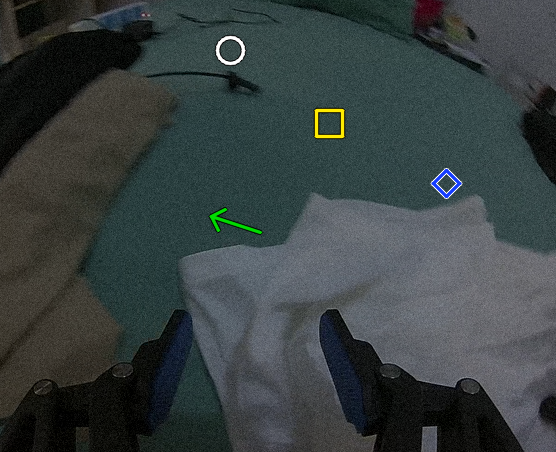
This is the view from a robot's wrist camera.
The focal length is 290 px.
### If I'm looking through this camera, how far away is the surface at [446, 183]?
Approximately 11.3 inches.

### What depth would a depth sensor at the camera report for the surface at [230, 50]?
It's 16.6 inches away.

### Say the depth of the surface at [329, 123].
It's about 12.2 inches away.

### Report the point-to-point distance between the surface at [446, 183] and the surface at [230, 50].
It's about 15.5 inches.

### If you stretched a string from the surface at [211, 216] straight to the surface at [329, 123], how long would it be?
7.4 inches

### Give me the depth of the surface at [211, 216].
Looks like 8.0 inches.

